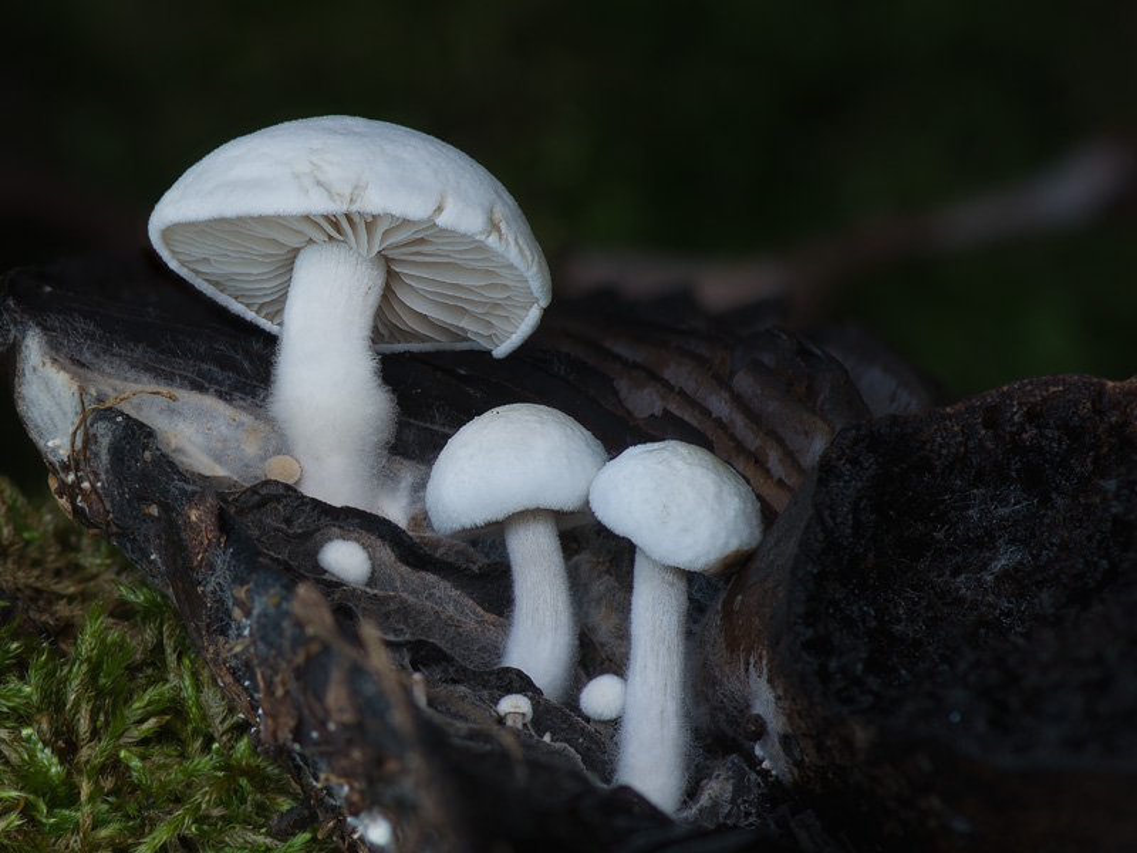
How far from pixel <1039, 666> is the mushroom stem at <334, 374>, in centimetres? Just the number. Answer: 2.9
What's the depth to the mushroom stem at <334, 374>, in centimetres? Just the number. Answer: 6.0
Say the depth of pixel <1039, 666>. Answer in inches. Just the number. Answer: 1.8
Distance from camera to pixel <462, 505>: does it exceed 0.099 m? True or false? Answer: False.
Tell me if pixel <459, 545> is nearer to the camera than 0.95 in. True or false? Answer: False.
